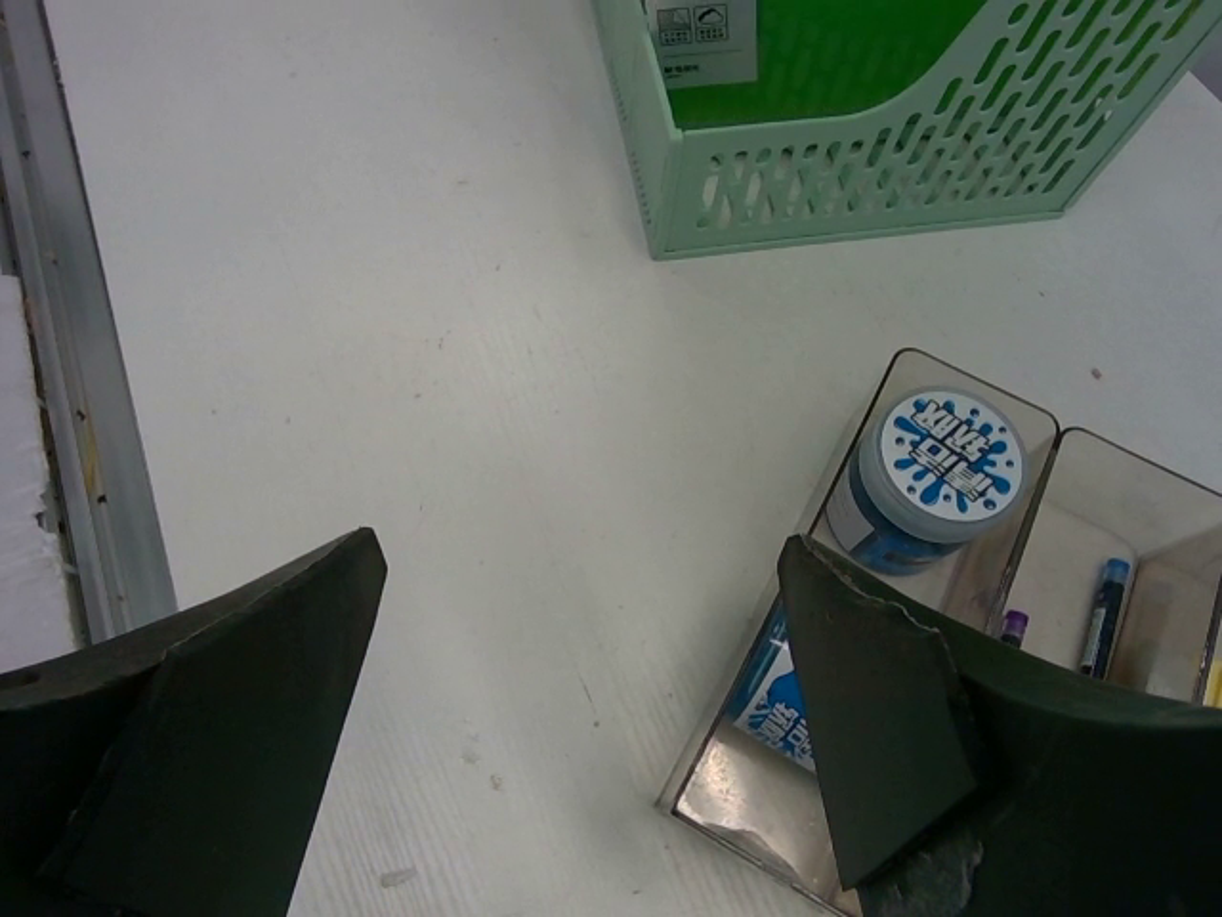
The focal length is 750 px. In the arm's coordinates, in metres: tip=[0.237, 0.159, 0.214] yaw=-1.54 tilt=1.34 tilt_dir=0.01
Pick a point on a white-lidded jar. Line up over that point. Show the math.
White-lidded jar: at (936, 472)
Going straight down, the gripper lands at: (566, 703)
Gap right in the image ≈ 0.146 m
Gap up in the image ≈ 0.081 m
Image right, in the arm's axes = (cos(yaw), sin(yaw)) = (cos(-1.54), sin(-1.54)) = (0.031, -1.000)
Image up, in the arm's axes = (-sin(yaw), cos(yaw)) = (1.000, 0.031)
Move = gap right · image right + gap up · image up = 0.146 · (0.031, -1.000) + 0.081 · (1.000, 0.031) = (0.086, -0.143) m
Target = tip + move = (0.237, 0.159) + (0.086, -0.143) = (0.323, 0.016) m
Distance to move = √(0.086² + (-0.143)²) = 0.167 m
Lined up to begin with (within 0.02 m)? 0.167 ≥ 0.02, so no
